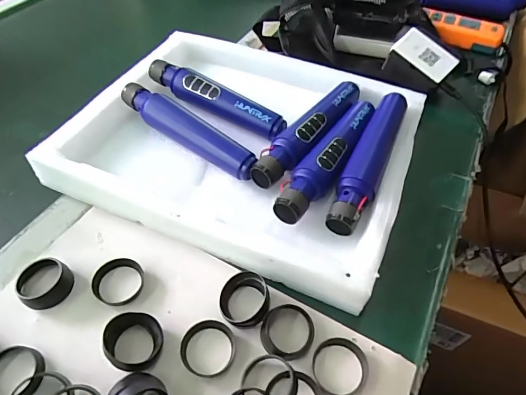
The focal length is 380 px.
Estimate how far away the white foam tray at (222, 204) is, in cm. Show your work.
Edge pixels: (27, 153), (371, 297)
Real size ≈ 42.8 cm
Size in pixels = √((371 - 27)² + (297 - 153)²) = 373 px
Depth = focal length · real size / size in pixels = 380 · 42.8 / 373 = 43.6 cm
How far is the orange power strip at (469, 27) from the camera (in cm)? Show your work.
Edge pixels: (423, 9), (504, 27)
Real size ≈ 13.3 cm
Size in pixels = √((504 - 423)² + (27 - 9)²) = 83 px
Depth = focal length · real size / size in pixels = 380 · 13.3 / 83 = 60.9 cm
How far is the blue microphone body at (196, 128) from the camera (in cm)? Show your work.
Edge pixels: (123, 90), (251, 168)
Real size ≈ 16.7 cm
Size in pixels = √((251 - 123)² + (168 - 90)²) = 150 px
Depth = focal length · real size / size in pixels = 380 · 16.7 / 150 = 42.3 cm
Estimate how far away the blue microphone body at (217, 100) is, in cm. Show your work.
Edge pixels: (150, 66), (280, 132)
Real size ≈ 17.5 cm
Size in pixels = √((280 - 150)² + (132 - 66)²) = 146 px
Depth = focal length · real size / size in pixels = 380 · 17.5 / 146 = 45.5 cm
